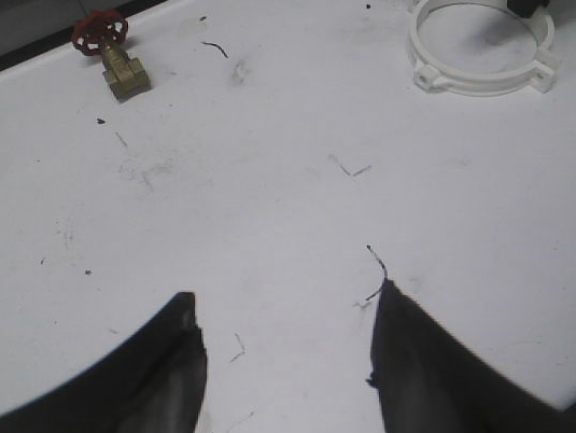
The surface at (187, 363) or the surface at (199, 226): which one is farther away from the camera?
surface at (199, 226)
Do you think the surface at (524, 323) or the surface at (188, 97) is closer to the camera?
surface at (524, 323)
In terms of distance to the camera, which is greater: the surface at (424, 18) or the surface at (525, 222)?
surface at (424, 18)
